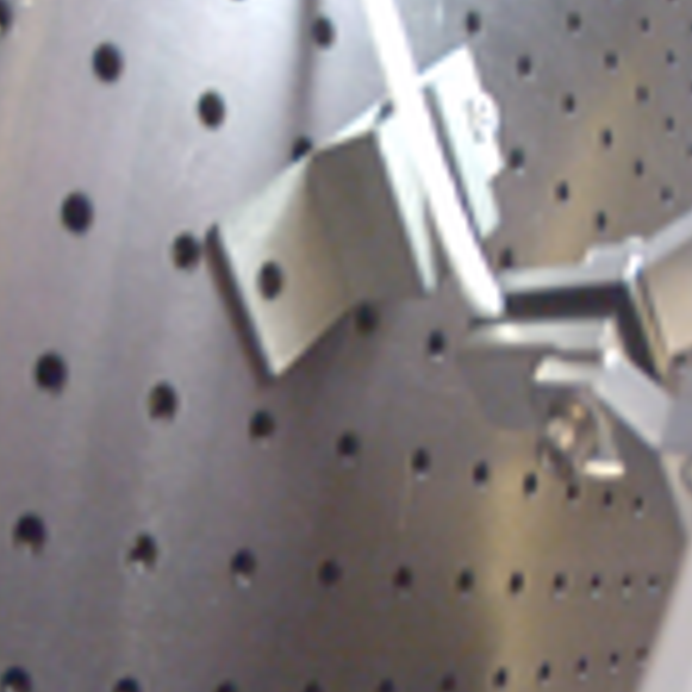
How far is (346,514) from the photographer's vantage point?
0.165 meters

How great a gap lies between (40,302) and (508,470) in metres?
0.142

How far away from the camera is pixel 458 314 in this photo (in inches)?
7.30

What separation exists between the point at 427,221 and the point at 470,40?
2.76 inches

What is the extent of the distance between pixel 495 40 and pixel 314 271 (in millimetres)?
88

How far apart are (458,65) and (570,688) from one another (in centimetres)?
17.6

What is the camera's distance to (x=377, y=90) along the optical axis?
166 millimetres

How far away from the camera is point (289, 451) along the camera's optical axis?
0.507 feet

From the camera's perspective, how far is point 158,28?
0.132 metres

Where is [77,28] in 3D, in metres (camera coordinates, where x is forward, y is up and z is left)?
(0.122, 0.049, 0.055)

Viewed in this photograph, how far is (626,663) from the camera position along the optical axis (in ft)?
0.831

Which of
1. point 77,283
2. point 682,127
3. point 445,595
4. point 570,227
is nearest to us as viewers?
point 77,283

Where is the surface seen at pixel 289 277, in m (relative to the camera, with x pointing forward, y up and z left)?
(0.149, 0.012, 0.013)

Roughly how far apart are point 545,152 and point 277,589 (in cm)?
13.5

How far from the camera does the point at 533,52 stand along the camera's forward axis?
20.3 centimetres

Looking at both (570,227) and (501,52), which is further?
(570,227)

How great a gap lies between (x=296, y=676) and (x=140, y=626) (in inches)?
1.71

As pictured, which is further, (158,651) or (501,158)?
(501,158)

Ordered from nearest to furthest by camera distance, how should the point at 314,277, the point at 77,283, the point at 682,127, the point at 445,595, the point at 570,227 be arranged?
the point at 77,283 < the point at 314,277 < the point at 445,595 < the point at 570,227 < the point at 682,127

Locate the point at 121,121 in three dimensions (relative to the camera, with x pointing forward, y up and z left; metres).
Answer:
(0.128, 0.035, 0.047)

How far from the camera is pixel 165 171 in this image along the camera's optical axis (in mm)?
134

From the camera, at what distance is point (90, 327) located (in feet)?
0.414

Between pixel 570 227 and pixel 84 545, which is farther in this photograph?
pixel 570 227
